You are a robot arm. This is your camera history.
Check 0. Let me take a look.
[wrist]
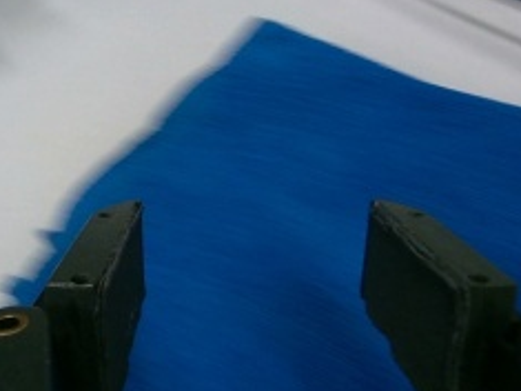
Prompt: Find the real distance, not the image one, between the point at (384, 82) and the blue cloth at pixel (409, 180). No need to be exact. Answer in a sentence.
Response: The actual distance between the point at (384, 82) and the blue cloth at pixel (409, 180) is close to 5 cm.

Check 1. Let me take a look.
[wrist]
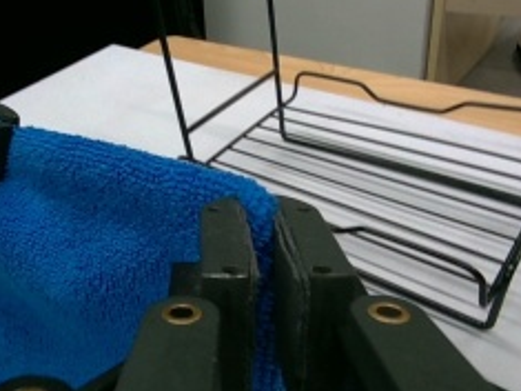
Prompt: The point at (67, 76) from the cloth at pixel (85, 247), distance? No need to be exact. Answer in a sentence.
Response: The point at (67, 76) and the cloth at pixel (85, 247) sit about 53 cm from each other.

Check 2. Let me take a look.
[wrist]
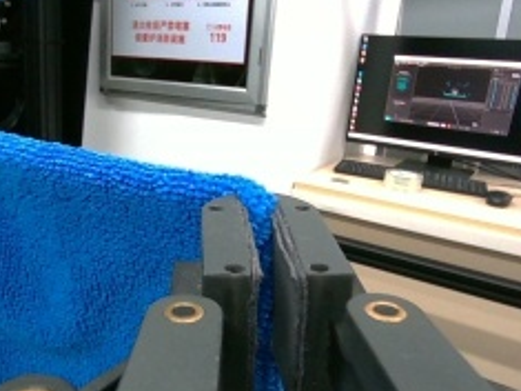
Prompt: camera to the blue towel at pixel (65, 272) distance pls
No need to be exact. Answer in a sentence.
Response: By my estimate, the blue towel at pixel (65, 272) is 15 cm from the camera.

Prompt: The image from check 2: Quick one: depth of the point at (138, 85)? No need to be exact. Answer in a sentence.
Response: The range from the camera to the point at (138, 85) is 155 cm.

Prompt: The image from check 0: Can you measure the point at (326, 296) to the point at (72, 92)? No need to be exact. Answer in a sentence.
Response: The distance of the point at (326, 296) from the point at (72, 92) is about 16 cm.

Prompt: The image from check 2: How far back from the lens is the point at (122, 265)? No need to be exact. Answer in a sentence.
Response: The estimated depth of the point at (122, 265) from the camera is 13 cm.

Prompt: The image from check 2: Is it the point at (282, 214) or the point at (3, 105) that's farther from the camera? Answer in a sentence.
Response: Of the point at (282, 214) and the point at (3, 105), the one farther from the camera is the point at (3, 105).

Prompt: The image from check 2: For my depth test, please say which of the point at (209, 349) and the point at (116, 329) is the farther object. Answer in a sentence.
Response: Between the point at (209, 349) and the point at (116, 329), the one lying at greater depth is the point at (116, 329).

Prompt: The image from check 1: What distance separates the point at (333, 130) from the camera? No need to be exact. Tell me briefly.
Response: The depth of the point at (333, 130) is 42 cm.

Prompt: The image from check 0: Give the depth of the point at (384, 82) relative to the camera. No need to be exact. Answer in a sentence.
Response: Looking through the camera, the point at (384, 82) is about 21 cm away.

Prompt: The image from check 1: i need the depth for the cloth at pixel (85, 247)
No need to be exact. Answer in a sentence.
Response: The image puts the cloth at pixel (85, 247) at a depth of 14 cm.

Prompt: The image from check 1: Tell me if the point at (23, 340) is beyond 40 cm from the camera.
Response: No.

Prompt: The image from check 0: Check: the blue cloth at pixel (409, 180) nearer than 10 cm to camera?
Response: No.

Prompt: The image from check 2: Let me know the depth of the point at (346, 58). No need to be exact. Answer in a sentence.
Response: The distance from the camera to the point at (346, 58) is 166 cm.

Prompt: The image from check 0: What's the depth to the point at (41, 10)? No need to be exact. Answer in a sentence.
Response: The image puts the point at (41, 10) at a depth of 28 cm.

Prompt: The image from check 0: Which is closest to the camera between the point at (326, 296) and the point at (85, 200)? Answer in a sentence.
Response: For the point at (326, 296) versus the point at (85, 200), closer to the camera is the point at (326, 296).

